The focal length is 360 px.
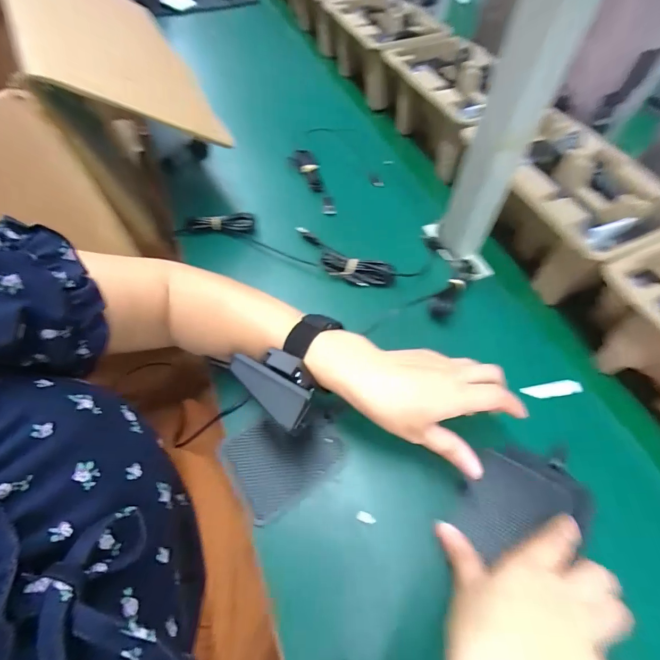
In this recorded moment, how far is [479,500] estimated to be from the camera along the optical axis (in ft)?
1.11

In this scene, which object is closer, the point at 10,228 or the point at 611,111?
the point at 10,228

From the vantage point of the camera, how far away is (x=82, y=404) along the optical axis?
223 millimetres

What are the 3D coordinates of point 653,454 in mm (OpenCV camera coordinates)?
(320, 121, 362)

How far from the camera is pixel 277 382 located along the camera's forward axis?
265 mm

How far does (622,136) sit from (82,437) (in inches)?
30.83

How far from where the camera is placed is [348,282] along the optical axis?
433mm

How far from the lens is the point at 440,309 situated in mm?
397

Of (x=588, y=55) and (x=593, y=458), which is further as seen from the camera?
(x=588, y=55)

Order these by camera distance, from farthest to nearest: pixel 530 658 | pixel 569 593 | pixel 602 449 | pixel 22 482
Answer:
pixel 602 449 > pixel 569 593 > pixel 530 658 > pixel 22 482

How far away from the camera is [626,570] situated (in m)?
0.36

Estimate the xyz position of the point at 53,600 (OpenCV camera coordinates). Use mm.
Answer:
(-113, 109, 166)

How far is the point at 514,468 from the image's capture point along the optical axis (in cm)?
33.9

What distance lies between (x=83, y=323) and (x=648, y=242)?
47.8 centimetres

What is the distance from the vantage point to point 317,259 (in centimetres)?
43.4

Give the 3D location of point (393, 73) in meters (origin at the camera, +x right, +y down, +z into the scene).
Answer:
(0.093, -0.374, 0.490)

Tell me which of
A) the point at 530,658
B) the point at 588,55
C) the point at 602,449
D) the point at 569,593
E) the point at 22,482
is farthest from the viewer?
the point at 588,55

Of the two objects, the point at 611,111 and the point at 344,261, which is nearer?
the point at 344,261

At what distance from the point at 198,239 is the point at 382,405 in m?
0.34

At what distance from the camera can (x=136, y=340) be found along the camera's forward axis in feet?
1.03

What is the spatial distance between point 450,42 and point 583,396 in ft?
1.82

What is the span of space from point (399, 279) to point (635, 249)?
226 millimetres

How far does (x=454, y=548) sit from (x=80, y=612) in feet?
0.76
